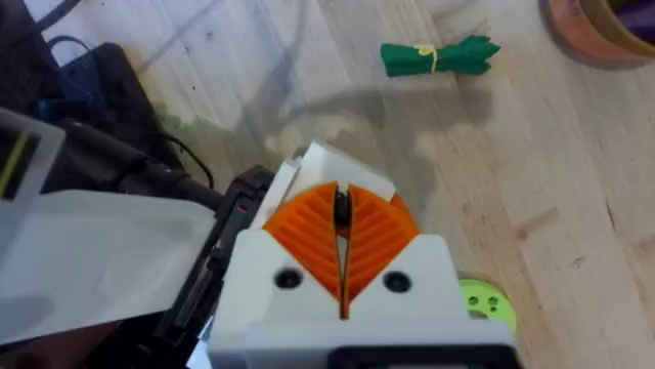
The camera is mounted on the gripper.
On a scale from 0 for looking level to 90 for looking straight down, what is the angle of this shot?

76°

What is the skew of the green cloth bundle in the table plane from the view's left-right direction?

1°

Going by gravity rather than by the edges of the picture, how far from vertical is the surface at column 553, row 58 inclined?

90°

